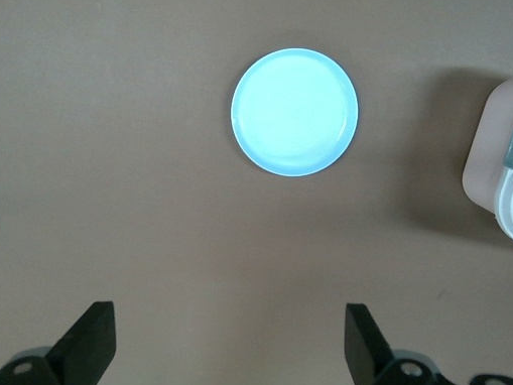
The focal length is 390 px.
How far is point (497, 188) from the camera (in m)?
0.47
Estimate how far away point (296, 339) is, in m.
0.66
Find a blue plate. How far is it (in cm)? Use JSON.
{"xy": [294, 108], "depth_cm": 58.4}
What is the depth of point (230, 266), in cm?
63.9
